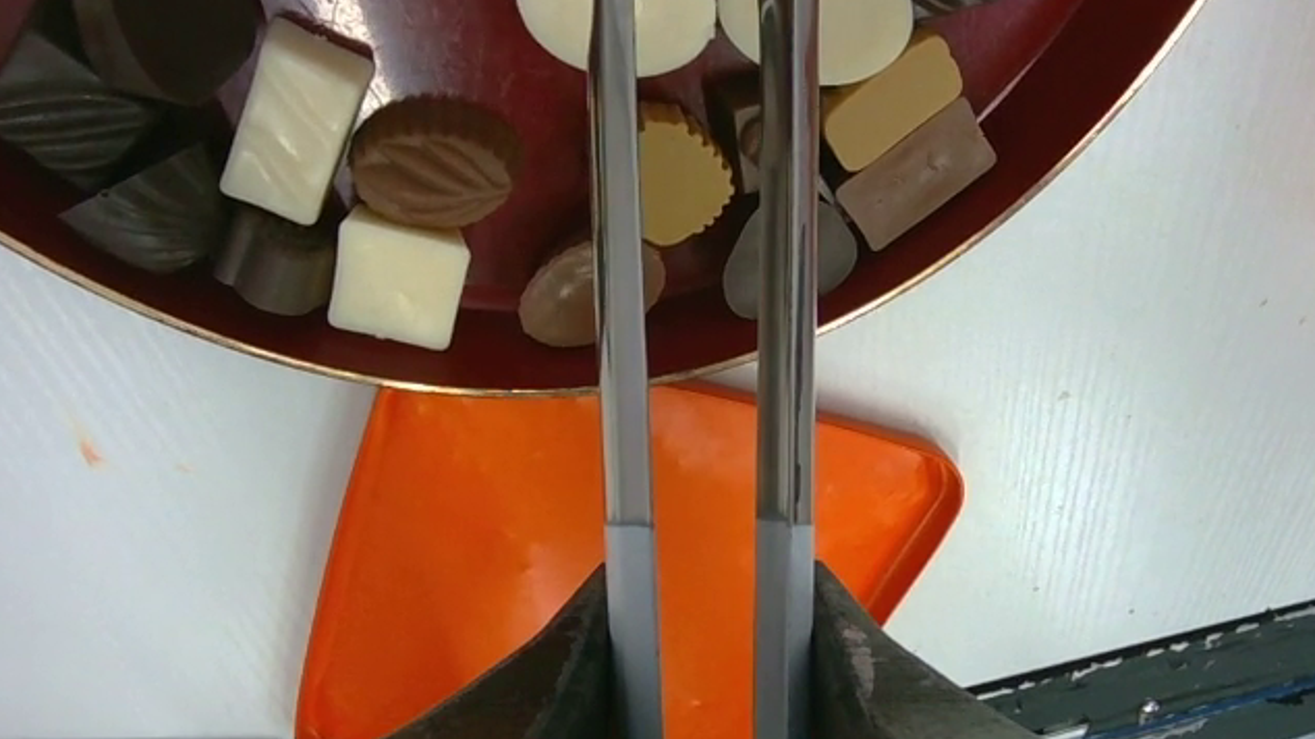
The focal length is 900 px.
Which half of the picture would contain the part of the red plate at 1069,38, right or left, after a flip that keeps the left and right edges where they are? Right.
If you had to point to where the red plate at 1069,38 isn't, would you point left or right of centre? Left.
